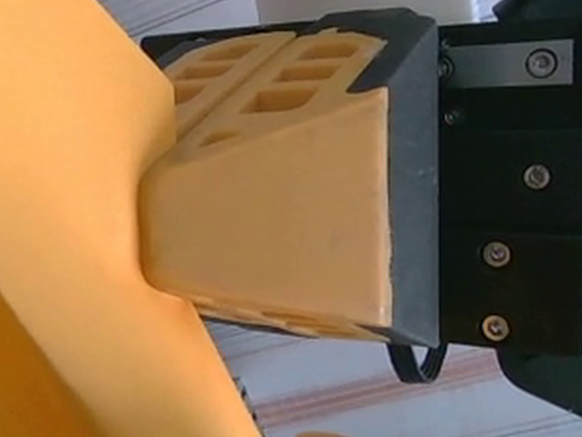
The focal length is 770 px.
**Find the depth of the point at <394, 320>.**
11.0 cm

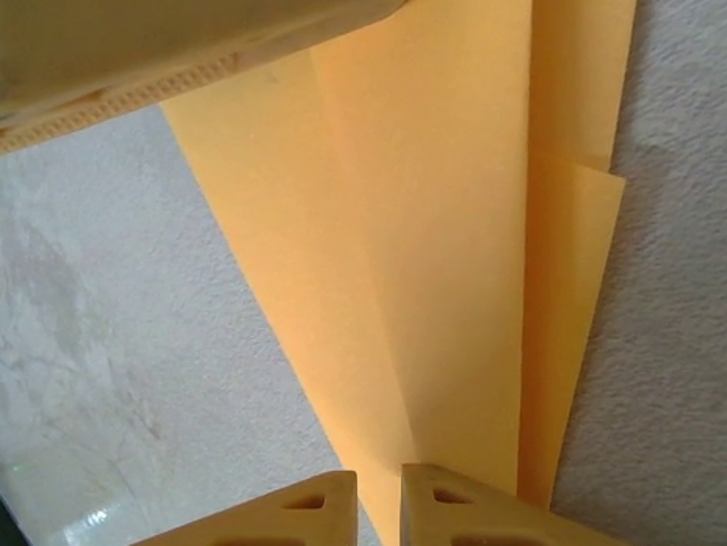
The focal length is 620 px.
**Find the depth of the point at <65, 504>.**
27.6 cm

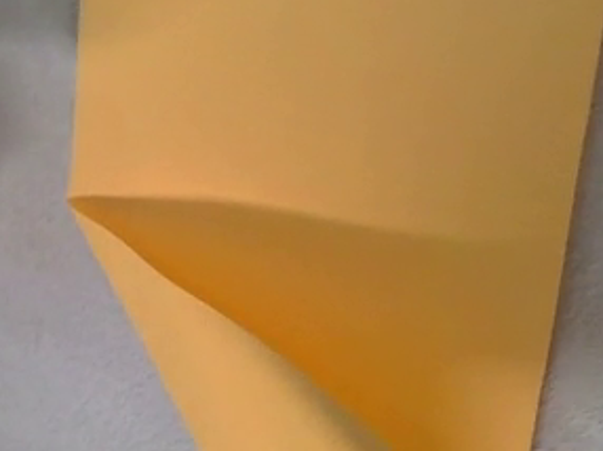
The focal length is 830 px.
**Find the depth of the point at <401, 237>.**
13.3 cm

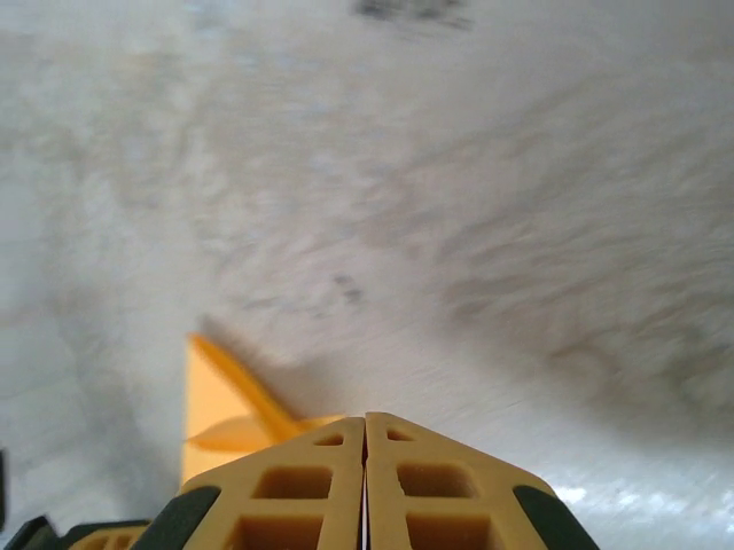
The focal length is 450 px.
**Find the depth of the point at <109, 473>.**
29.6 cm

